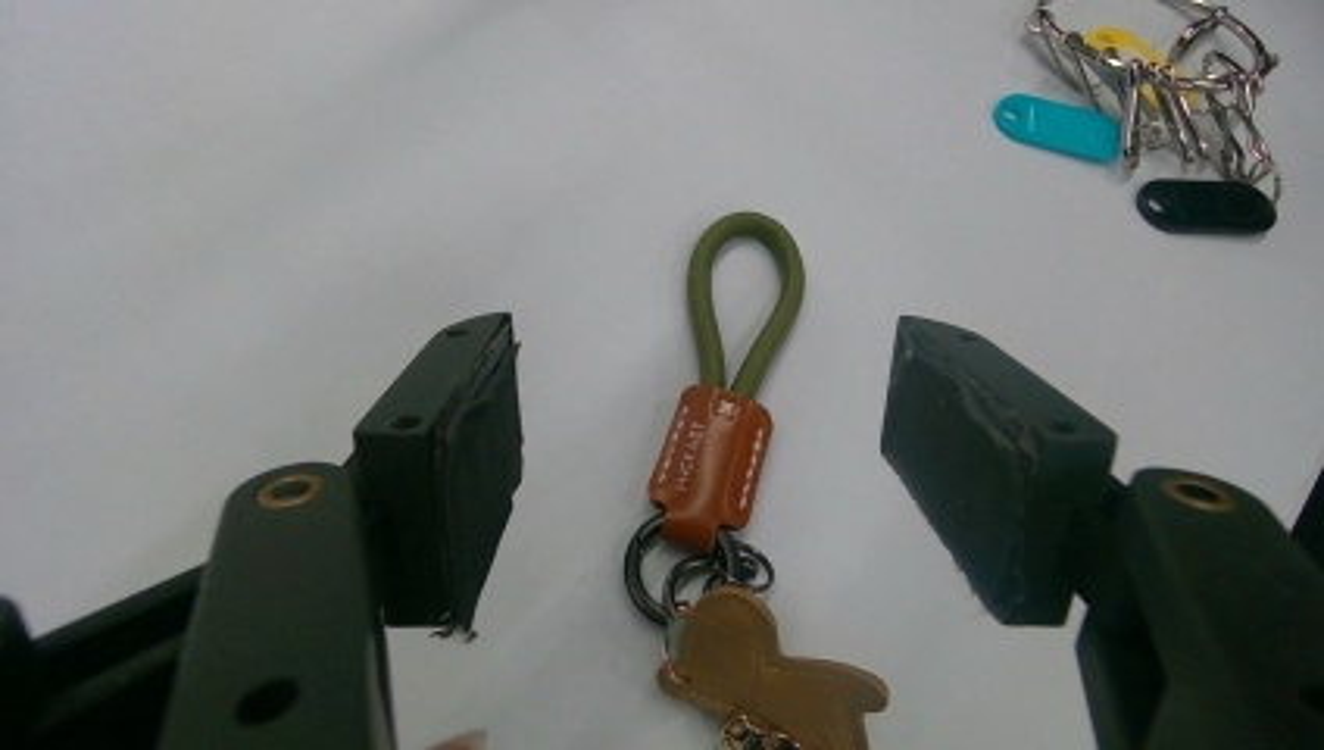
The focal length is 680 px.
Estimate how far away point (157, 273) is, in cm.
18.8
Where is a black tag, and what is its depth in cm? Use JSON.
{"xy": [1188, 207], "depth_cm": 23.0}
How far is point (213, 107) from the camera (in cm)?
21.4
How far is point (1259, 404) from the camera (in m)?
0.205
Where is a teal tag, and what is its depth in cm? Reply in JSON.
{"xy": [1063, 129], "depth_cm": 24.1}
